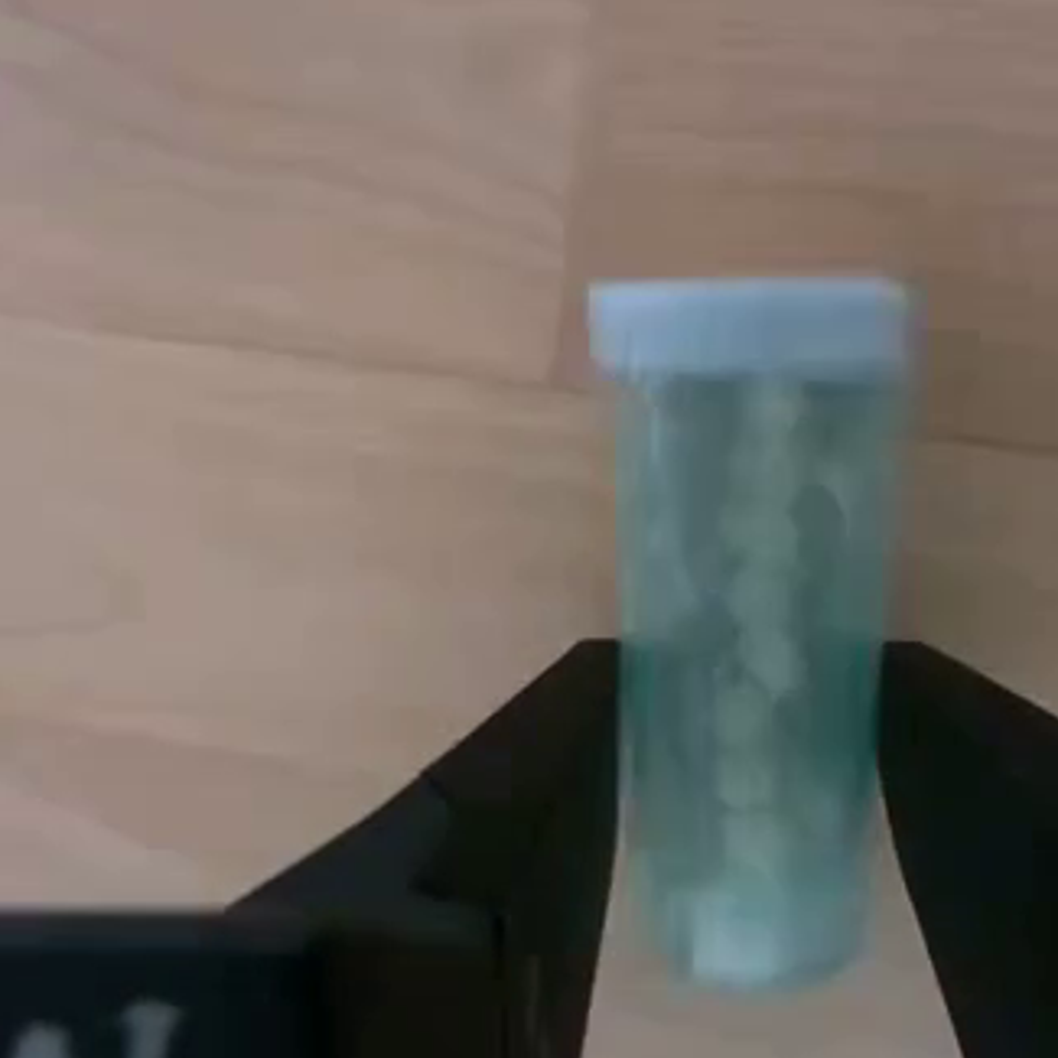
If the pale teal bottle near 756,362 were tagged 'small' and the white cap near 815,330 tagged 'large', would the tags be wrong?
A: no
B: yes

B

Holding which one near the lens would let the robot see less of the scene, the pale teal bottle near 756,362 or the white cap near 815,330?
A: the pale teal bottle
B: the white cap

A

